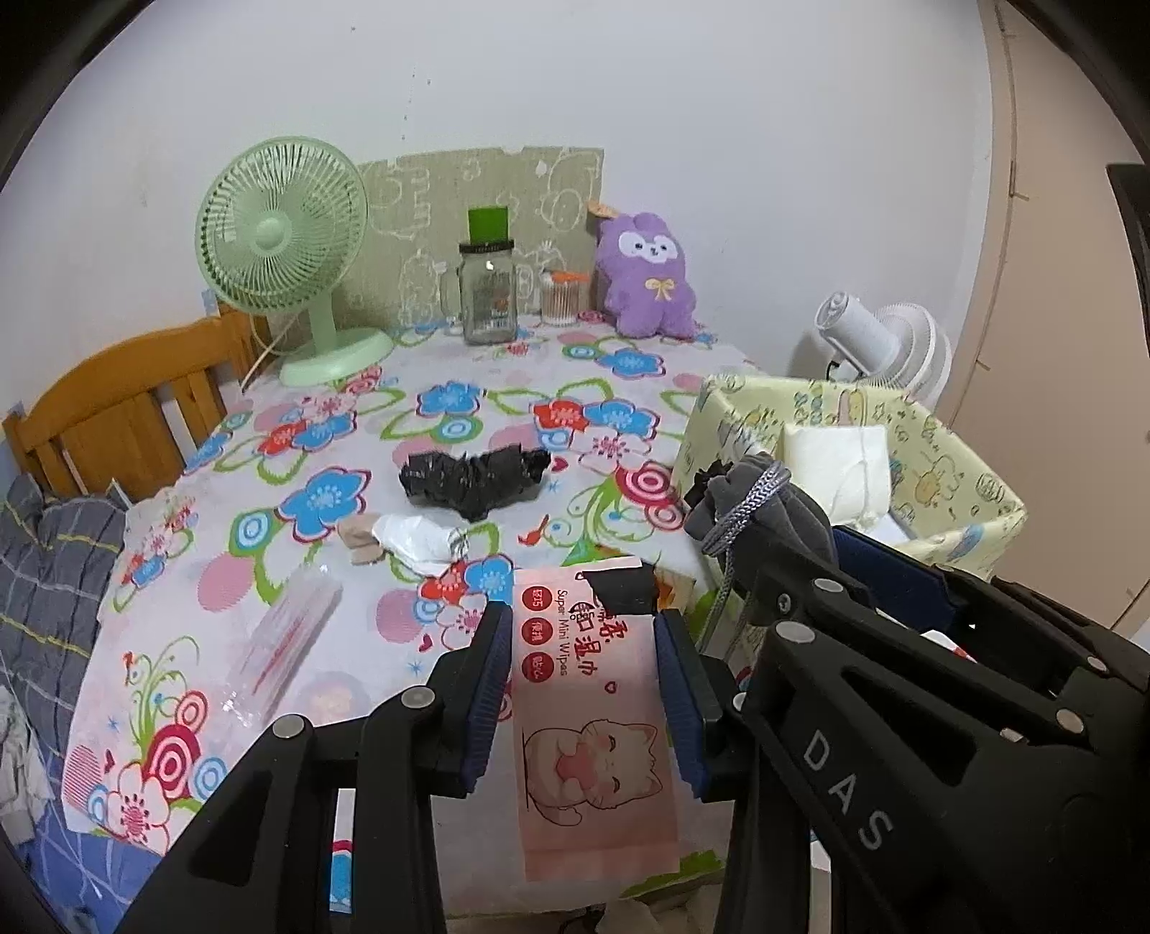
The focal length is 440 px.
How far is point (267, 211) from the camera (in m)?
0.296
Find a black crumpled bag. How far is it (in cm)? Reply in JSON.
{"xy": [474, 475], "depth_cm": 29.6}
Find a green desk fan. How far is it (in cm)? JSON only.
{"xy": [284, 236], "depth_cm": 32.3}
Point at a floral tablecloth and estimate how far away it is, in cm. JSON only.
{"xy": [324, 504], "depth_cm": 30.7}
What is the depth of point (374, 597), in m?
0.246
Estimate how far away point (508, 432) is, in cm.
38.7
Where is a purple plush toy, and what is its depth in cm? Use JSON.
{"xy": [646, 276], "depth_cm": 55.5}
